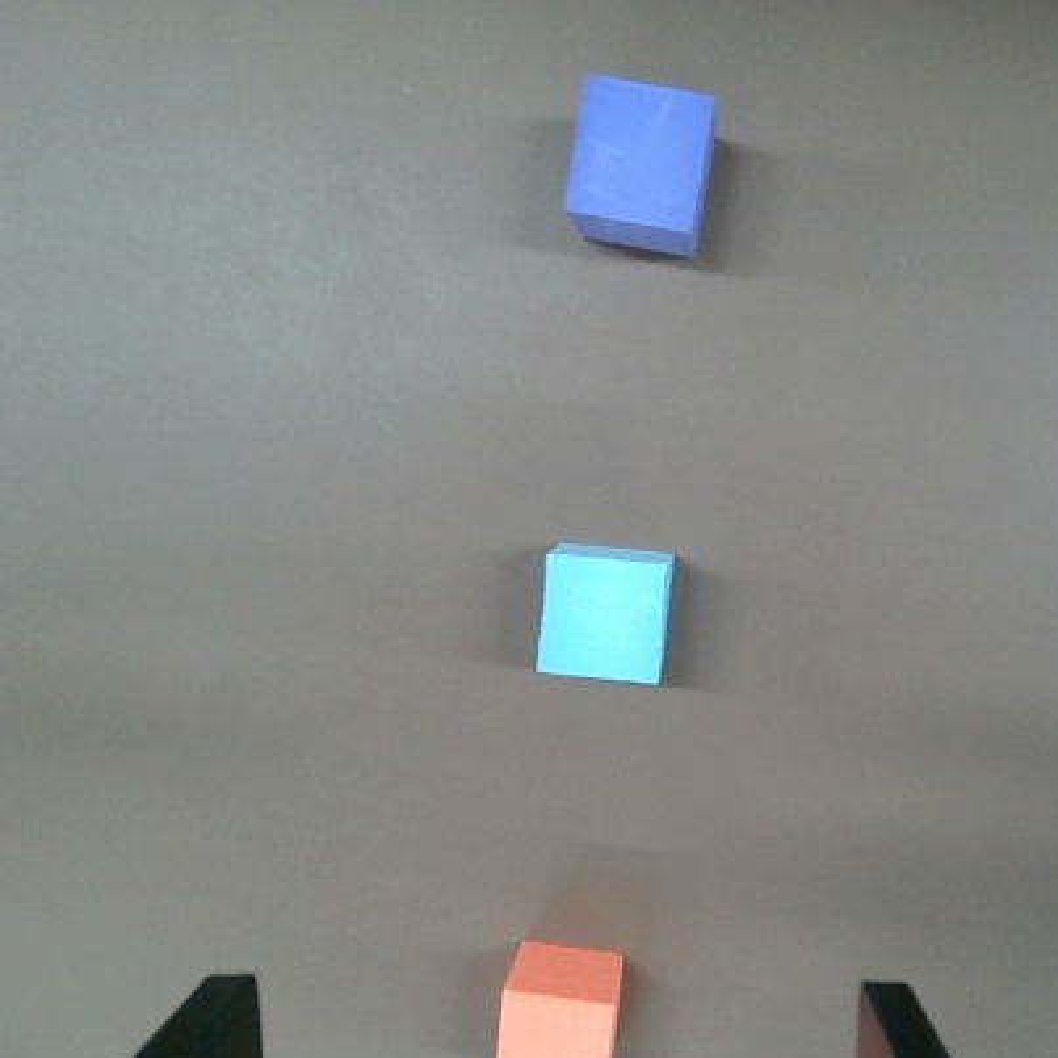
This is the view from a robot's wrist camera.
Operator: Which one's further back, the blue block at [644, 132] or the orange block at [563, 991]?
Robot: The orange block.
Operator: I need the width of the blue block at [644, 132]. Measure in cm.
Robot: 6.1 cm.
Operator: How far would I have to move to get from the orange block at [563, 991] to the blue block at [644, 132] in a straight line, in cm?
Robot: 43.2 cm.
